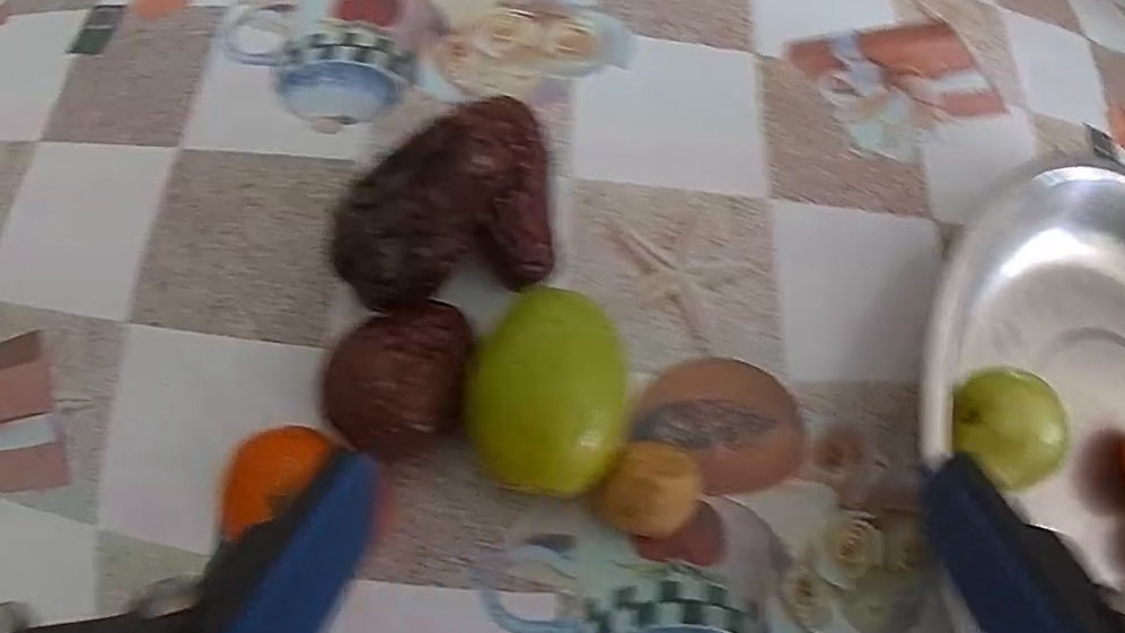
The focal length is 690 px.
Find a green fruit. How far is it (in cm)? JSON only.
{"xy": [548, 383], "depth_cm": 14.8}
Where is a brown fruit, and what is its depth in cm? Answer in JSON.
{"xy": [392, 387], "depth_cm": 14.5}
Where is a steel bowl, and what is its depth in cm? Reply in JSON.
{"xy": [1087, 280], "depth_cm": 23.5}
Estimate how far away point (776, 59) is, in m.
0.24
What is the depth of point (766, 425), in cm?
18.8
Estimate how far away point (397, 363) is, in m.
0.15
